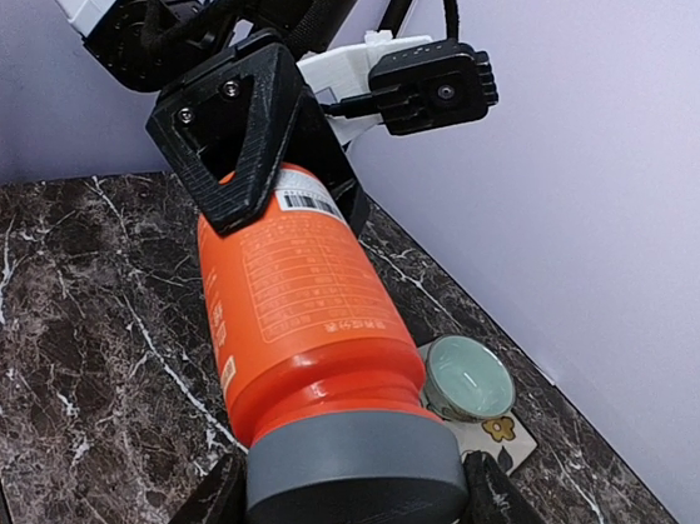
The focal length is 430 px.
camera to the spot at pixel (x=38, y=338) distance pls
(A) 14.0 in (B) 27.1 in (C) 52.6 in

A

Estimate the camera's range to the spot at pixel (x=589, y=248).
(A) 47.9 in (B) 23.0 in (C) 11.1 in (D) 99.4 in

B

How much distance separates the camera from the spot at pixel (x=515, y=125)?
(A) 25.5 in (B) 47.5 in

A

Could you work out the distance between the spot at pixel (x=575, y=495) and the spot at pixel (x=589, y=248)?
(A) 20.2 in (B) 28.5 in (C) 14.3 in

C

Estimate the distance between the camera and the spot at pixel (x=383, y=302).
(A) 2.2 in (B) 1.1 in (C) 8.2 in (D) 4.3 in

D

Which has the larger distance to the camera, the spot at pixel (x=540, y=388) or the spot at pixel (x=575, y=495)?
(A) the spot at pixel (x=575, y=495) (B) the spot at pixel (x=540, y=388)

B

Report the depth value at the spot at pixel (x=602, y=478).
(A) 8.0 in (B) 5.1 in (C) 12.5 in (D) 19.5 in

D

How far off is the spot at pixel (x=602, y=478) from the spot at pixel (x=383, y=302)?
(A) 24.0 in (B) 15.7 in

A

